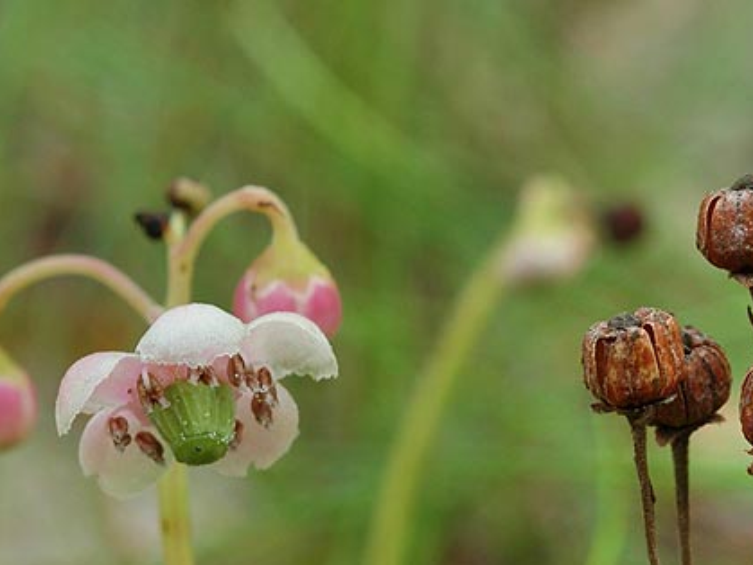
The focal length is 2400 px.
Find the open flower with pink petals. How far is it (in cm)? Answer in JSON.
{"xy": [191, 396], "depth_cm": 13.5}
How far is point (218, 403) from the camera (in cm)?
13.5
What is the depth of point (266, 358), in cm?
13.7
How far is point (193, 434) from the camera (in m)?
0.133
